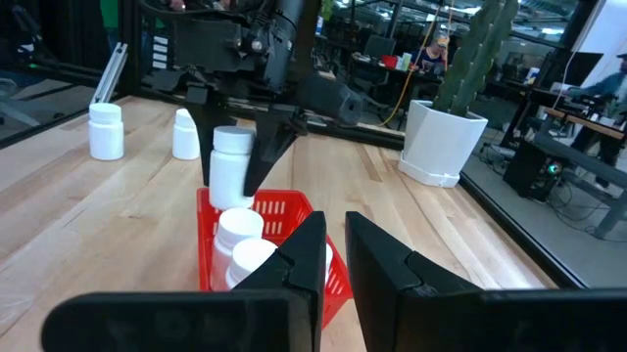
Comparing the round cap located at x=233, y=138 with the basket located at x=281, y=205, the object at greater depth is the basket.
